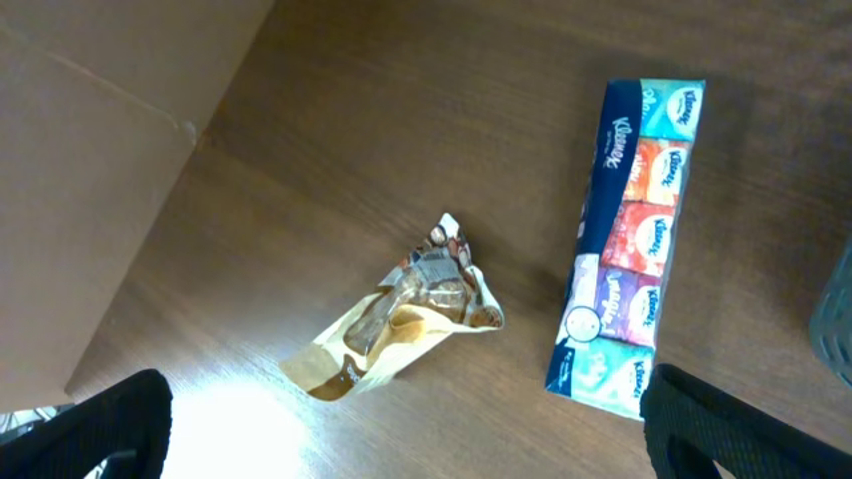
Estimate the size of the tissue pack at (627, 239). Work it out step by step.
Physical size ~ 26.5 cm
Opposite edges: (593, 406), (660, 79)
Size in pixels = sqrt((660 - 593)**2 + (406 - 79)**2) = 334 px
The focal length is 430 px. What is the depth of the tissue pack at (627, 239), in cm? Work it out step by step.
Depth = focal length * physical size / size in pixels = 430 * 26.5 / 334 = 34.1 cm
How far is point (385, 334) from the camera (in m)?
0.383
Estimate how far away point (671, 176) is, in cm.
33.1
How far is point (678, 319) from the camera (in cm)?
36.1
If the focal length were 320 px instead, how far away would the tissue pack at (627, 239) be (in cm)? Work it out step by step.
Depth = focal length * physical size / size in pixels = 320 * 26.5 / 334 = 25.4 cm
